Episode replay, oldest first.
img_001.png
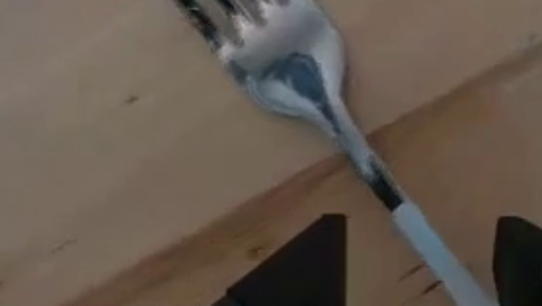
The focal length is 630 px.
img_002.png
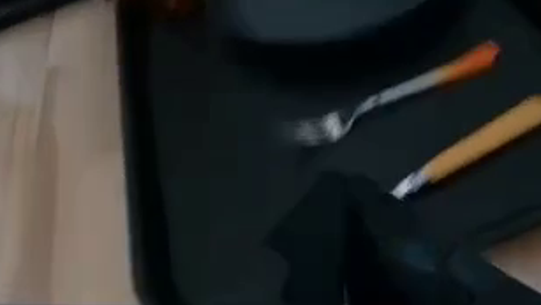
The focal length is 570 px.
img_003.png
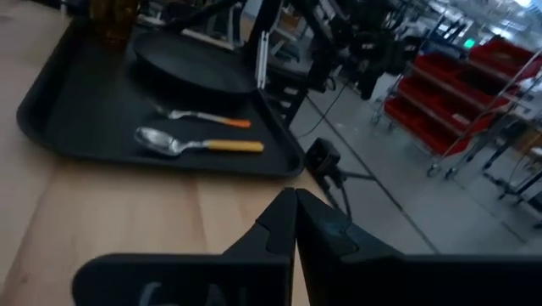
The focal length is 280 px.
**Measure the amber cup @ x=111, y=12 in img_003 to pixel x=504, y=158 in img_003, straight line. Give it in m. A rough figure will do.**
4.62 metres

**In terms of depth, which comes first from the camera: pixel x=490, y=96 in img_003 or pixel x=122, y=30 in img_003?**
Pixel x=122, y=30 in img_003

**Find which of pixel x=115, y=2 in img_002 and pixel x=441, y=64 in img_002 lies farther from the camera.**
Pixel x=115, y=2 in img_002

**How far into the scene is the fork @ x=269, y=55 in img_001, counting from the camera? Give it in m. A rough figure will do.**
0.13 metres

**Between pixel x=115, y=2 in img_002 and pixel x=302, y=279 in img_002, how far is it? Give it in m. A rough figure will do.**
0.61 metres

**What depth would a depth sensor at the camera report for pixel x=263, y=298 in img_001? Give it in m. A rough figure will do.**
0.07 metres

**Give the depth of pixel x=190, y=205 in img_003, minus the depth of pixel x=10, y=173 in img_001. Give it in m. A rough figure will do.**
0.16 metres

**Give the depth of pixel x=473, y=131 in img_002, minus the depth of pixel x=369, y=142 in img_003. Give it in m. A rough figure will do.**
-2.71 metres

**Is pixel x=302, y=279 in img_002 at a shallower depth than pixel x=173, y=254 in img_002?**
Yes

